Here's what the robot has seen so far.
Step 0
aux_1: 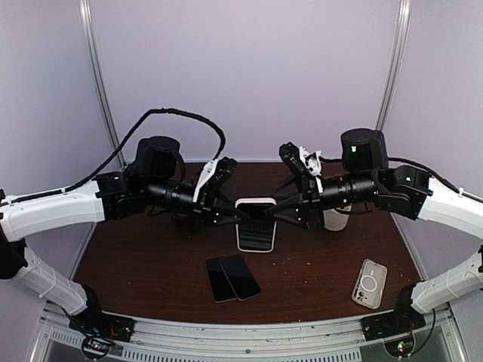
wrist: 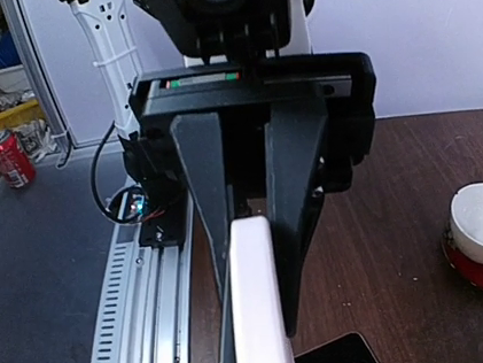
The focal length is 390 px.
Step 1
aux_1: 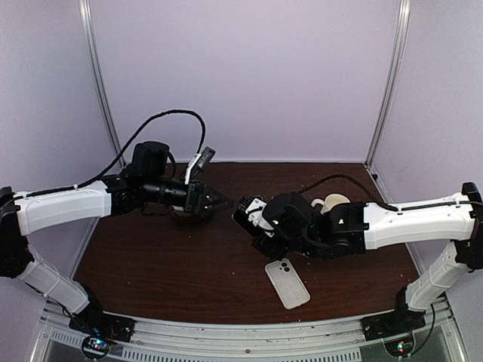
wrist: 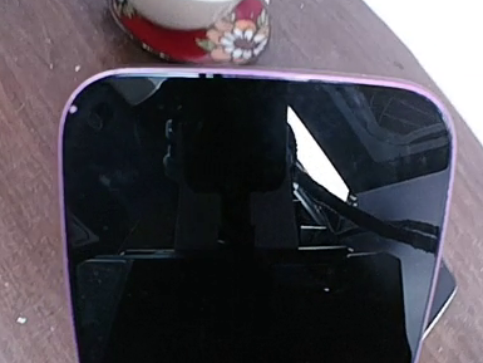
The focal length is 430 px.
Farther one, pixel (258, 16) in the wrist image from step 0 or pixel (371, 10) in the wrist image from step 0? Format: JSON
{"result": "pixel (371, 10) in the wrist image from step 0"}

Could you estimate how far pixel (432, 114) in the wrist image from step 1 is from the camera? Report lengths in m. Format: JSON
{"result_m": 0.073}

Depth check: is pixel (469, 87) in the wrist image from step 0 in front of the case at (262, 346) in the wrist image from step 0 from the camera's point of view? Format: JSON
{"result": false}

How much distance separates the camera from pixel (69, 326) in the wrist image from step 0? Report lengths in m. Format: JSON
{"result_m": 0.467}

